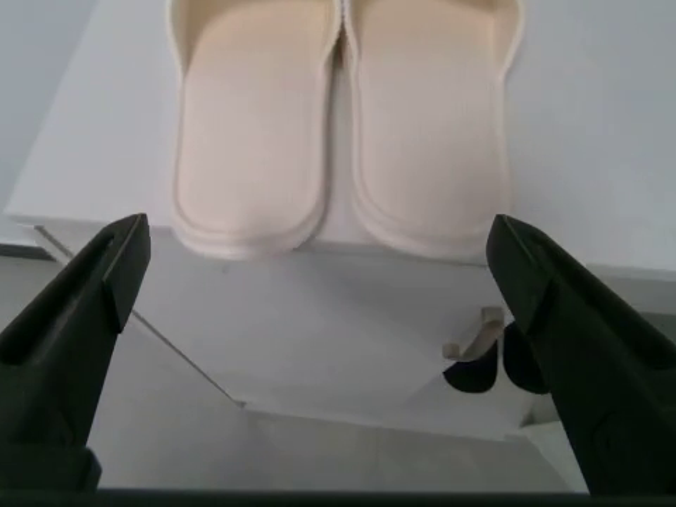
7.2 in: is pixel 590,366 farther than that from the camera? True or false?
False
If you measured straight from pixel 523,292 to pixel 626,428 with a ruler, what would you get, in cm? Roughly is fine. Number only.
4
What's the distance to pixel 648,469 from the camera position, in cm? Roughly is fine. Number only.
8
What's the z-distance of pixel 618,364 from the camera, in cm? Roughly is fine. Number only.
8
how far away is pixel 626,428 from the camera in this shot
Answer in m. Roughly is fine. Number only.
0.08
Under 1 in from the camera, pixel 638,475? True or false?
False
